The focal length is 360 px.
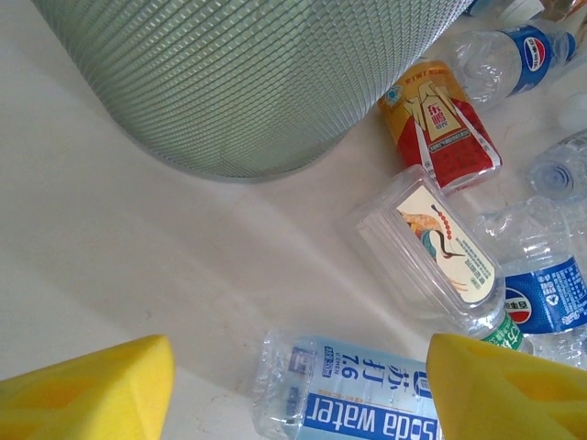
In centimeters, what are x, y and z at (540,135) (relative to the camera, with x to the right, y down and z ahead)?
(23.3, -8.0, 33.8)

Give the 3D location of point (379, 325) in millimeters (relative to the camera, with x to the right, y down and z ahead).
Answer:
(61, 76, 258)

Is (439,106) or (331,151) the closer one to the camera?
(439,106)

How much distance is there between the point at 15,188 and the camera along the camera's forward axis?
227mm

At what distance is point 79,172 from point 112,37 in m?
0.133

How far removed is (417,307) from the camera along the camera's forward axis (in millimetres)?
237

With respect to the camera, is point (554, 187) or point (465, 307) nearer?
point (465, 307)

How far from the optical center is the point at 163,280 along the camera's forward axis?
0.234 metres

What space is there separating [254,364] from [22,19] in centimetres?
29.2

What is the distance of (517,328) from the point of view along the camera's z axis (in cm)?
23.7

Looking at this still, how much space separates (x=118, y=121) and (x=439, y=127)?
8.36 inches

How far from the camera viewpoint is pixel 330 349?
7.70 inches

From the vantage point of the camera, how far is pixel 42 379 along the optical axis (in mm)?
69

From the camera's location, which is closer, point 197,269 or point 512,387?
point 512,387

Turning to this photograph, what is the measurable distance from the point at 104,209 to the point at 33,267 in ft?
0.173

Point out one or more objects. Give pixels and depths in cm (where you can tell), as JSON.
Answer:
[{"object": "table", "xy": [138, 257], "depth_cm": 23.4}, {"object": "soda water bottle", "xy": [367, 408]}]

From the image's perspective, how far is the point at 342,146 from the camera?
287mm

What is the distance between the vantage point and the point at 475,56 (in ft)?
0.873
